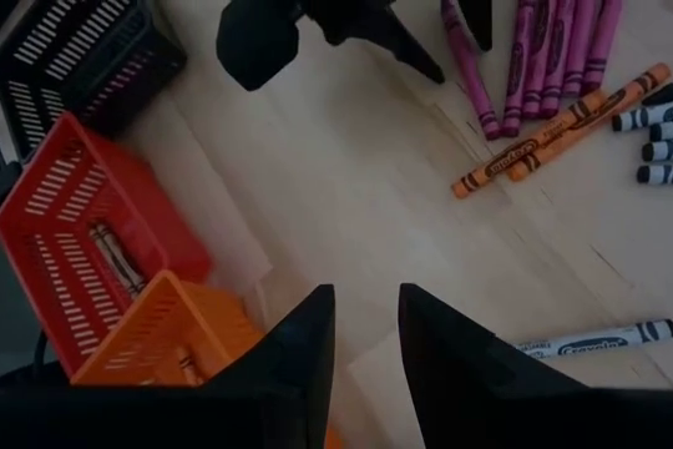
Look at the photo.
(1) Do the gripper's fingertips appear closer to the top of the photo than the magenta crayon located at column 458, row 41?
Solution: no
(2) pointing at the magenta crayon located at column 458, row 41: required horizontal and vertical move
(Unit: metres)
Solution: 0.063m to the right; 0.073m up
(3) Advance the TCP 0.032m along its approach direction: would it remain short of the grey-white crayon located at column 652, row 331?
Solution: yes
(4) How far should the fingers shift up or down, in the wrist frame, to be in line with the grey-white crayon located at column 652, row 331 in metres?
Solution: 0.053m down
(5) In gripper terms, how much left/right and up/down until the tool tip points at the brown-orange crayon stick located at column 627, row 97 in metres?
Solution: 0.133m to the right; 0.046m up
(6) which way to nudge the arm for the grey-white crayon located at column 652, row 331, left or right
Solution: right
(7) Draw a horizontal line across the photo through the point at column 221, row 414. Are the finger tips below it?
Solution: no
